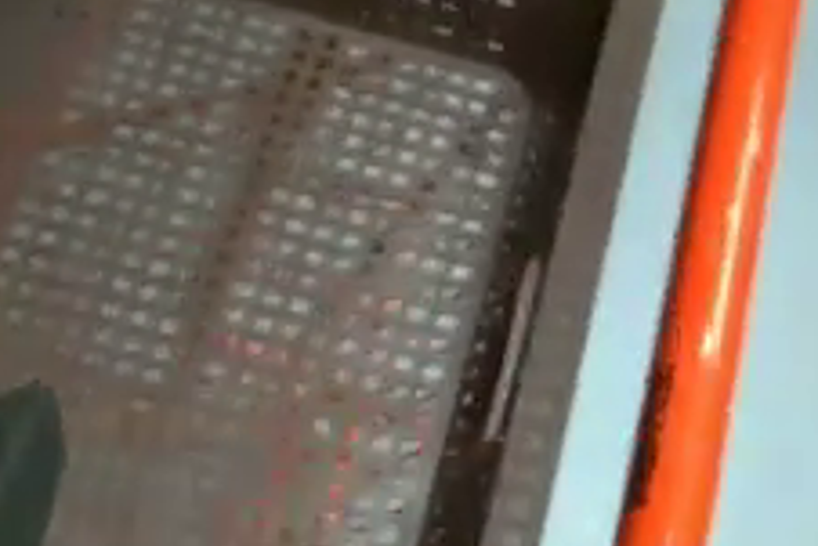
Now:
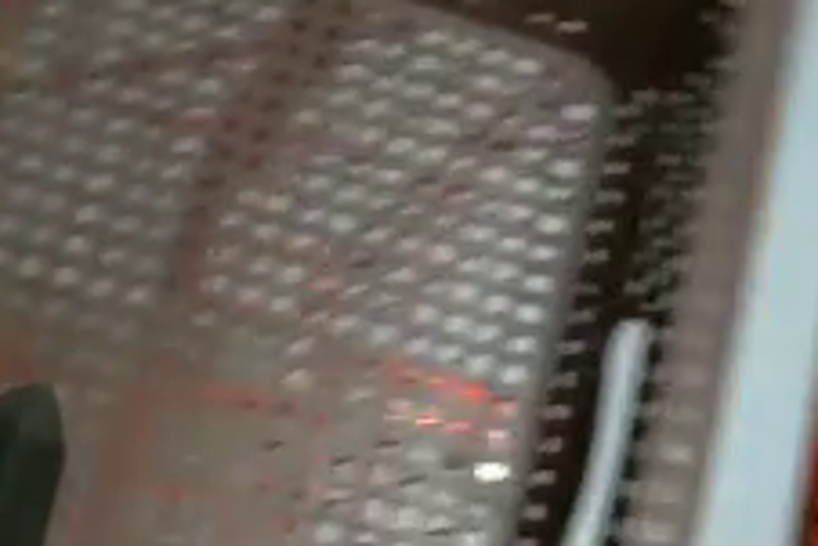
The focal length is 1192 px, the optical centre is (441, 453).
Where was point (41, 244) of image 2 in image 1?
[58, 222]
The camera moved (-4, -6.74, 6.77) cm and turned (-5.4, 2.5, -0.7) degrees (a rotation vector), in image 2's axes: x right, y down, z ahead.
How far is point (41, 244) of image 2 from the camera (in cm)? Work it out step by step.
In image 1: (58, 222)
Lens distortion: small
Corrected for the turn = (58, 222) rotated by (5.4, -2.5, 0.7) degrees = (-6, 93)
Parallax in y = 93 - 244 = -151 px
Pixels from centre = 93 - 453 = -360 px
Depth = (focal length * move down - pixels from centre * move ahead) / parallax = (1192 * (-6.74) - (-360) * 6.77) / (-151) = (-8034.08 - (-2437.2)) / (-151) = -5596.88 / (-151) = 37.1 cm
